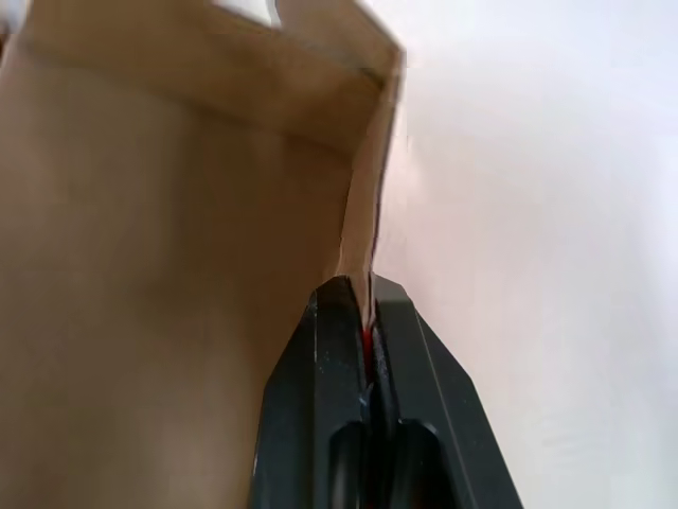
Estimate depth: point (354, 356). No need to be exact.
~62 mm
Give the 3D distance separating point (87, 301) and point (439, 343). No need to be exact.
~84 mm
Can you tell me whether point (76, 298) or point (338, 312) is closer to the camera?
point (338, 312)
How far is point (439, 343) from where the picture was taken? No need to be exact.
~66 mm
